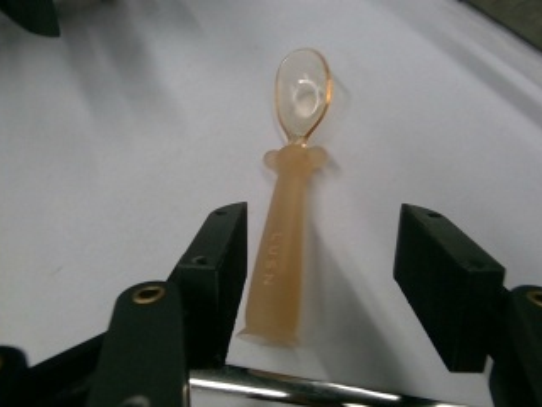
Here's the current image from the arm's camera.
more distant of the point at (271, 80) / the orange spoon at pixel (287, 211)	the point at (271, 80)
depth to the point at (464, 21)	18.1 centimetres
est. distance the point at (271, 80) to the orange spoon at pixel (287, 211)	8.5 centimetres
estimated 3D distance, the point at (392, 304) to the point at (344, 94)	10.1 centimetres
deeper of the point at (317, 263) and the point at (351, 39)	the point at (351, 39)
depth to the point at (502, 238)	12.6 centimetres
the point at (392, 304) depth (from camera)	12.5 centimetres
